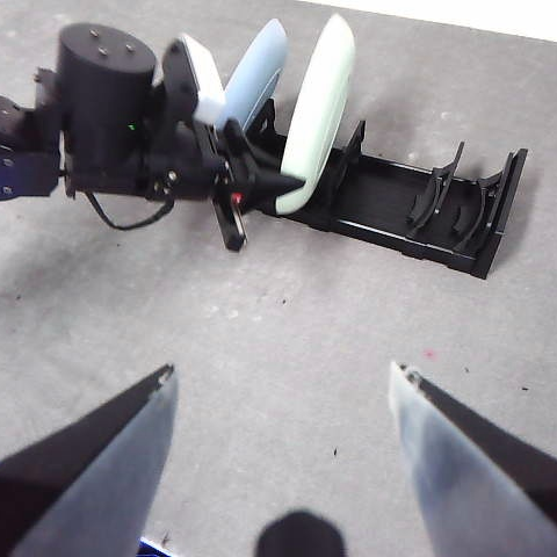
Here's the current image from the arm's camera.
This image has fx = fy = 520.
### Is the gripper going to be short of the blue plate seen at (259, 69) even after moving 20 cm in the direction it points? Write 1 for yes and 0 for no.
1

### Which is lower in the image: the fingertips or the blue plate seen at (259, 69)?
the fingertips

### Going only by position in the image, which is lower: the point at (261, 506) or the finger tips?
the point at (261, 506)

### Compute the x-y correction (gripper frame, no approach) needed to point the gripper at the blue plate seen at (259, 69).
left: 3.1 cm / up: 7.6 cm

